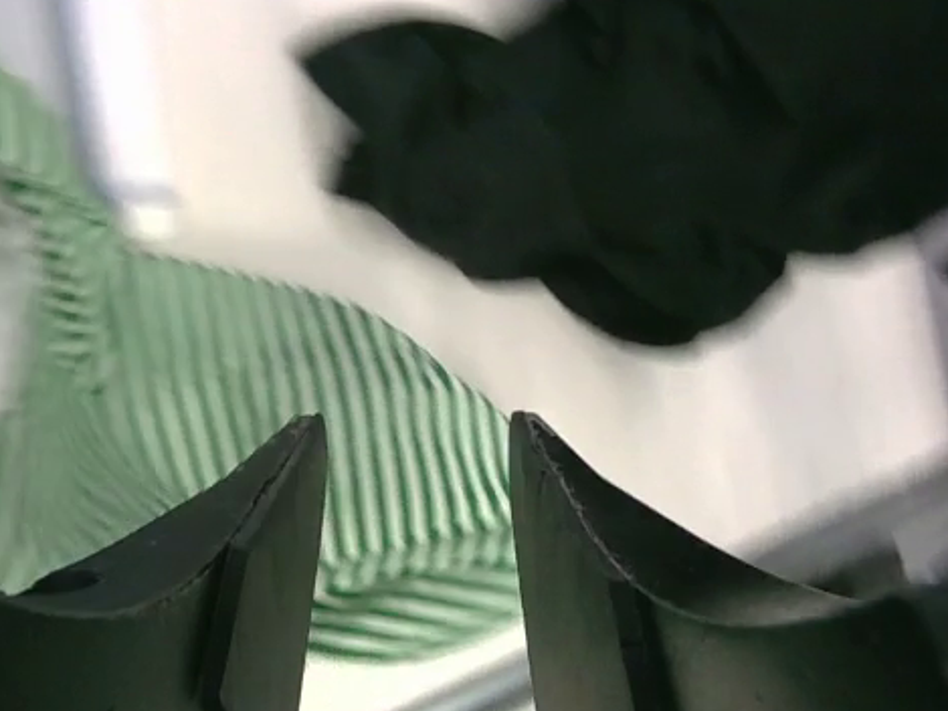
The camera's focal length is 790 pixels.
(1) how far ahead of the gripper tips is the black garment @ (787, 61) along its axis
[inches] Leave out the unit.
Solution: 13.4
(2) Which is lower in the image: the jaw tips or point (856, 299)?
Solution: the jaw tips
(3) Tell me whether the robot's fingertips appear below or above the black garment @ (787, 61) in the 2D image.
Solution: below
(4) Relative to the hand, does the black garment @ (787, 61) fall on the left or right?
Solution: right
